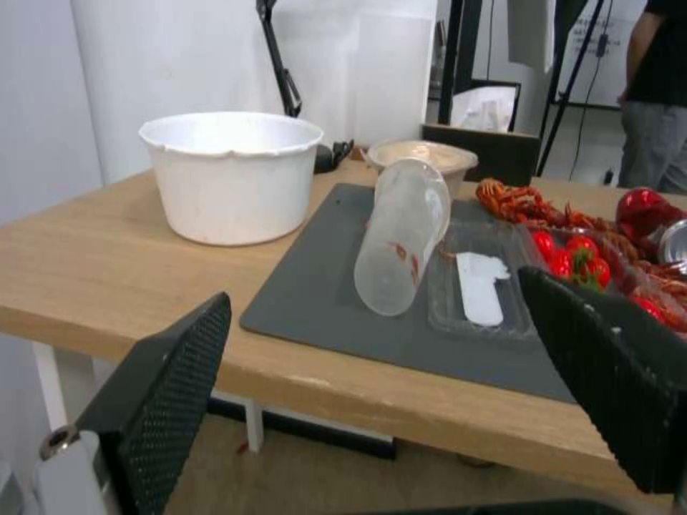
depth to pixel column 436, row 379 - 263 mm
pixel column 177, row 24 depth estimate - 868 mm
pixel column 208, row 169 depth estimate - 370 mm
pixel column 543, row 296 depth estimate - 104 mm
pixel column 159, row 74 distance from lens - 921 mm
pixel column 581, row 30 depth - 2194 mm
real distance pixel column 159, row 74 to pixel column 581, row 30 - 2468 mm
